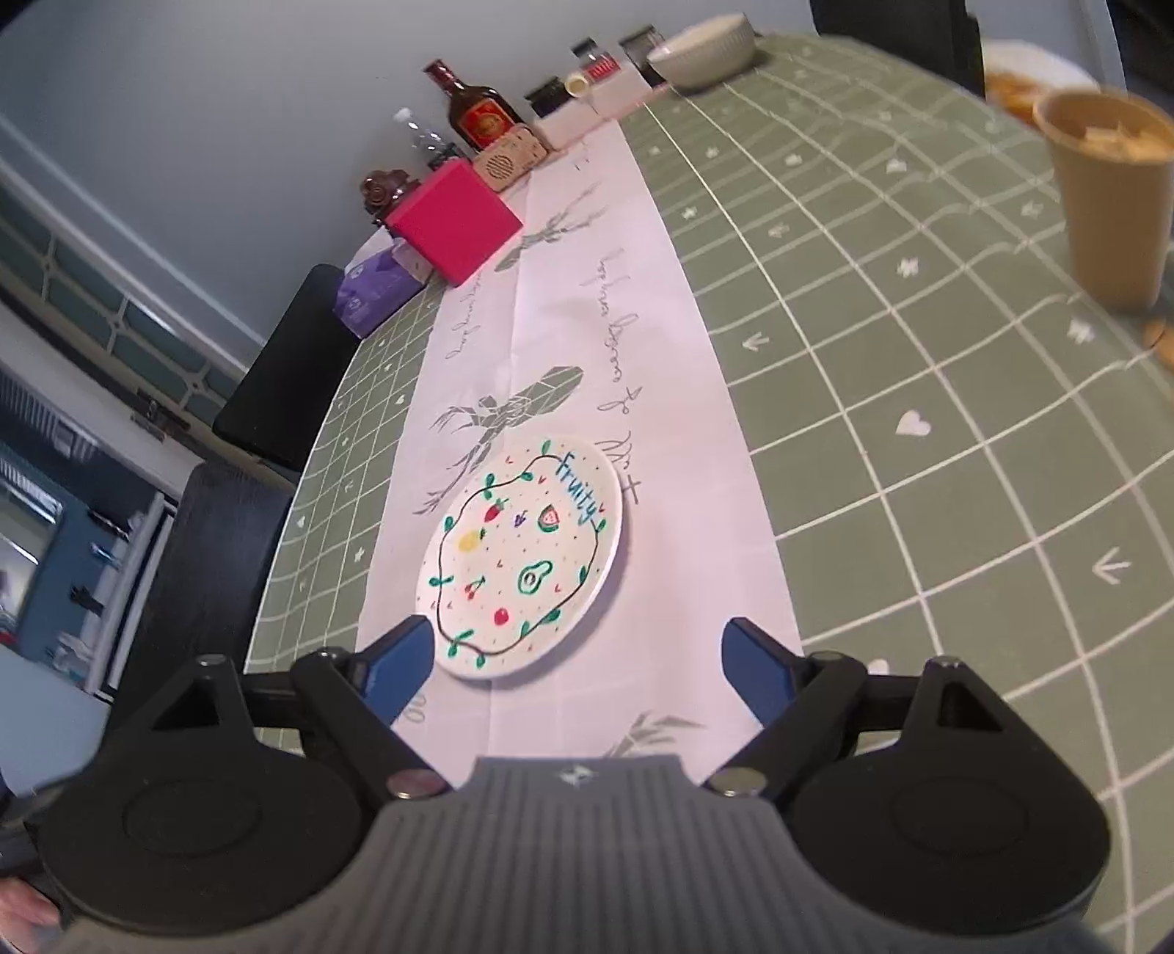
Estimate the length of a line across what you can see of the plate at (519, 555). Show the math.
Real size ≈ 14.5 cm
Endpoints: (460, 676), (578, 438)
Size in pixels = √((578 - 460)² + (676 - 438)²) = 266 px
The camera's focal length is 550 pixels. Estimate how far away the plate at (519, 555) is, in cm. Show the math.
Distance = focal length × real size / size in pixels = 550 × 14.5 / 266 = 30.0 cm
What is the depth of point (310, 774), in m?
0.05
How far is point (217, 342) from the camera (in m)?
1.12
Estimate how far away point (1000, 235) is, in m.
0.20
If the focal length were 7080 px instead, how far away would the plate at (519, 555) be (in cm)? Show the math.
Distance = focal length × real size / size in pixels = 7080 × 14.5 / 266 = 385.9 cm
